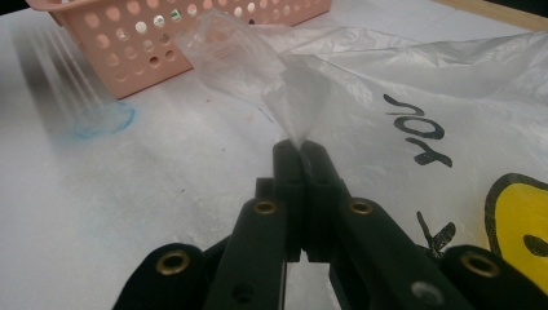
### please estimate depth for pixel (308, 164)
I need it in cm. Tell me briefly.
Depth: 9.1 cm.

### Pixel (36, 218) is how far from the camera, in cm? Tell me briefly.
Estimated at 17.2 cm.

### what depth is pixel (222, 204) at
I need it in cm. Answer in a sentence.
Its depth is about 17.3 cm.

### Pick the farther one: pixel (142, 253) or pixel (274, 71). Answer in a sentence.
Pixel (274, 71) is more distant.

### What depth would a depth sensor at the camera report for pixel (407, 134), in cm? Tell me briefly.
Estimated at 19.6 cm.

